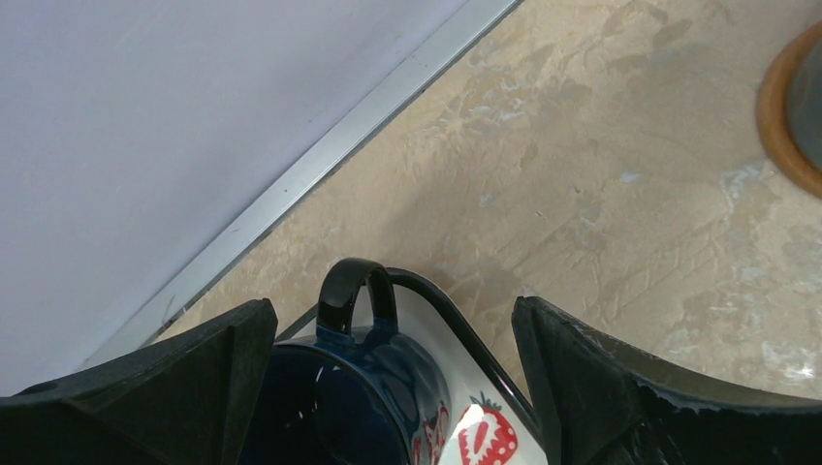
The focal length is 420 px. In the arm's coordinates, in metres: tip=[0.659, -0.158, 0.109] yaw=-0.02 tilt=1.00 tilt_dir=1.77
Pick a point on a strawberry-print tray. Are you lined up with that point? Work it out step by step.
Strawberry-print tray: at (489, 436)
Going straight down, the gripper lands at: (440, 303)
Error right in the image: about 0.020 m
Error up in the image: about -0.067 m
Image right, in the arm's axes = (cos(yaw), sin(yaw)) = (cos(-0.02), sin(-0.02)) = (1.000, -0.020)
Image up, in the arm's axes = (-sin(yaw), cos(yaw)) = (0.020, 1.000)
Move = error right * image right + error up * image up = 0.020 * (1.000, -0.020) + (-0.067) * (0.020, 1.000) = (0.019, -0.067) m
Goal = tip + move = (0.659, -0.158) + (0.019, -0.067) = (0.678, -0.225) m
Length of the move = sqrt(0.019^2 + (-0.067)^2) = 0.070 m
Lined up (within 0.02 m)? 0.070 >= 0.02, so no
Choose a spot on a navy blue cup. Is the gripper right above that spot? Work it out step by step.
Navy blue cup: at (346, 370)
Going straight down, the gripper lands at: (440, 303)
Error right in the image: about -0.015 m
Error up in the image: about -0.021 m
Image right, in the arm's axes = (cos(yaw), sin(yaw)) = (cos(-0.02), sin(-0.02)) = (1.000, -0.020)
Image up, in the arm's axes = (-sin(yaw), cos(yaw)) = (0.020, 1.000)
Move = error right * image right + error up * image up = -0.015 * (1.000, -0.020) + (-0.021) * (0.020, 1.000) = (-0.015, -0.021) m
Goal = tip + move = (0.659, -0.158) + (-0.015, -0.021) = (0.644, -0.179) m
Length of the move = sqrt((-0.015)^2 + (-0.021)^2) = 0.026 m
Lined up (within 0.02 m)? 0.026 >= 0.02, so no
